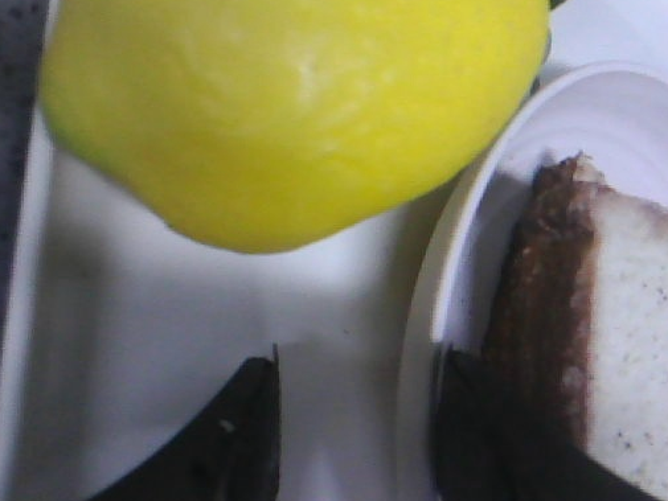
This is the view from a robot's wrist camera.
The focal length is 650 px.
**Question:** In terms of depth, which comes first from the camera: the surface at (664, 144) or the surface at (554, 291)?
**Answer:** the surface at (554, 291)

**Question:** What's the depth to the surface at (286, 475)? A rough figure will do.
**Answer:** roughly 140 mm

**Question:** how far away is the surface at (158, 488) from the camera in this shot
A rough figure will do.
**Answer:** roughly 75 mm

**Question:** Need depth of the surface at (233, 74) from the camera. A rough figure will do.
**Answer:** roughly 87 mm

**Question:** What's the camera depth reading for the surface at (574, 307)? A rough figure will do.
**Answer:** roughly 132 mm

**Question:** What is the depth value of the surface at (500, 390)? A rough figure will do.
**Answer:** roughly 102 mm

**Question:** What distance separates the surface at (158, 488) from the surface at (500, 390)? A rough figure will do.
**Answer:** roughly 54 mm

